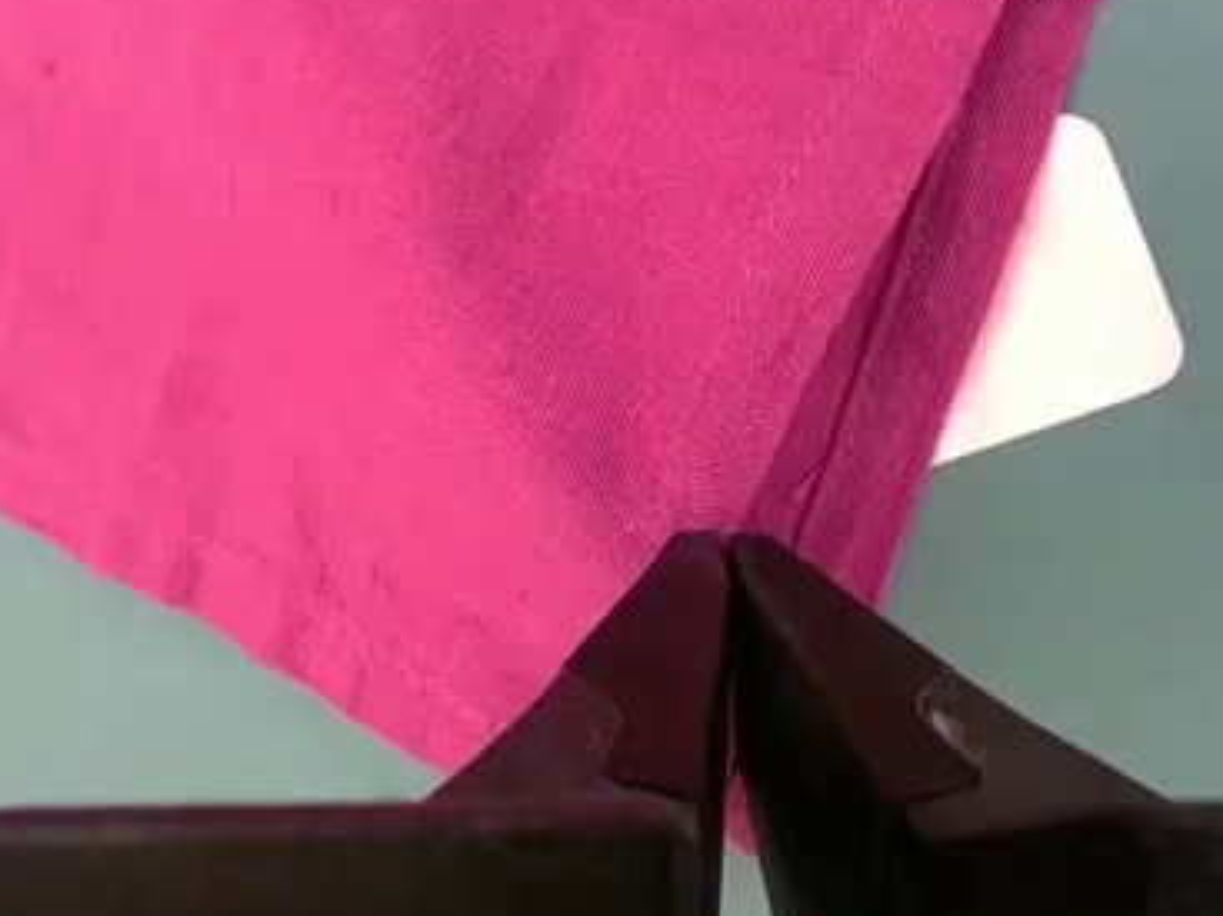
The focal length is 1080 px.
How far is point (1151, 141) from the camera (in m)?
0.129
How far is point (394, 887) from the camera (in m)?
0.036
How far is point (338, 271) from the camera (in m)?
0.153
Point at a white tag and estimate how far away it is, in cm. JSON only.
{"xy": [1064, 291], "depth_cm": 13.4}
